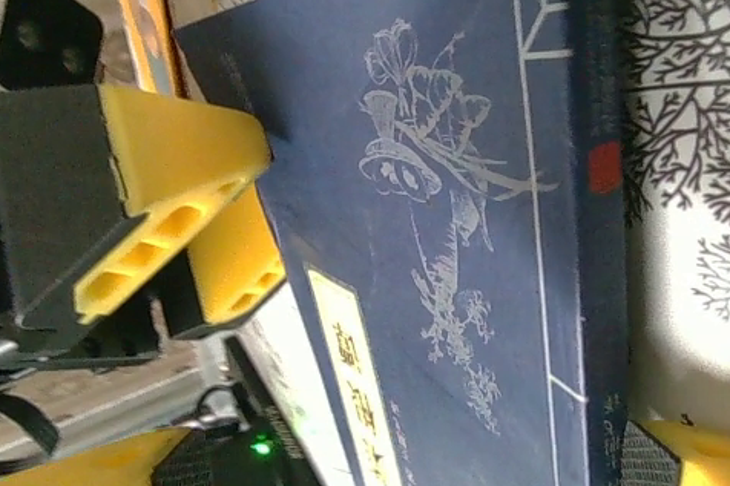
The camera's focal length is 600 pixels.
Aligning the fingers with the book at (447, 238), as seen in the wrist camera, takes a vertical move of 1 inch up.
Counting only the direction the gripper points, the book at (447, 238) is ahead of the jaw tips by 1 inch.
